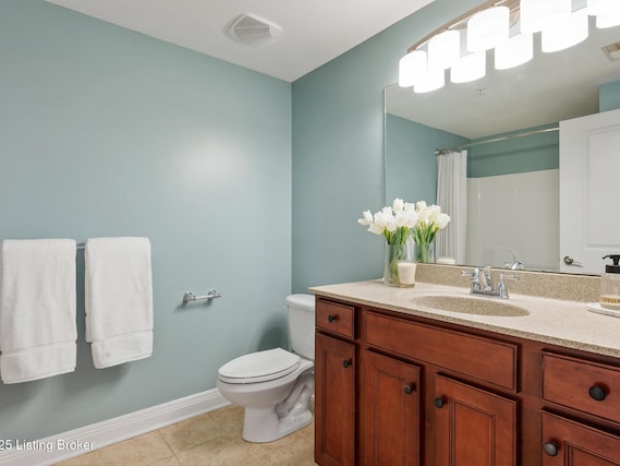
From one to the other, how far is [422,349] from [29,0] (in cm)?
243

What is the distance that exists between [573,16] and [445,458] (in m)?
1.64

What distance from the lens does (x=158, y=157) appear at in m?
2.16

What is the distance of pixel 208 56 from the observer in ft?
7.68

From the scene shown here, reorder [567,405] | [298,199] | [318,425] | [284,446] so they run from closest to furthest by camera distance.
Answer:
[567,405]
[318,425]
[284,446]
[298,199]

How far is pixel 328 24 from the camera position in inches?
77.6

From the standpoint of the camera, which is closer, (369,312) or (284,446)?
(369,312)

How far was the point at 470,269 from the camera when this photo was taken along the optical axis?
1646 millimetres

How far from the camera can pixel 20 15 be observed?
1.77 meters

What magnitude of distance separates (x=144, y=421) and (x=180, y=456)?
381 mm

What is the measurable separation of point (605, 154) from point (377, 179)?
1.06 meters

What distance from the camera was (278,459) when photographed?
1.79 metres

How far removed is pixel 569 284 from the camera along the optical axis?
133 centimetres

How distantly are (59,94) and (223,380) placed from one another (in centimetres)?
172

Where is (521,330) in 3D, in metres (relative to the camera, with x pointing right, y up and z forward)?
(0.57, -0.26, 0.92)

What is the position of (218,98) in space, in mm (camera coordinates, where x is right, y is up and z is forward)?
(-616, 906, 2389)

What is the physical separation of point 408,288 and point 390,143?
846 millimetres

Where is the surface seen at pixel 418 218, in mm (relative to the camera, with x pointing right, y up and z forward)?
(548, 71, 1743)

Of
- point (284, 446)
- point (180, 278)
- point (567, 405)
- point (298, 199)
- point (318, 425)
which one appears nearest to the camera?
point (567, 405)

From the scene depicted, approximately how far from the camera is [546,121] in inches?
55.9

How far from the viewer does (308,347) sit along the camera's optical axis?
221 cm

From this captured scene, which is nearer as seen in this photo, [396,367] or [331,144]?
[396,367]

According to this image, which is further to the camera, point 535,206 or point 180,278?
point 180,278
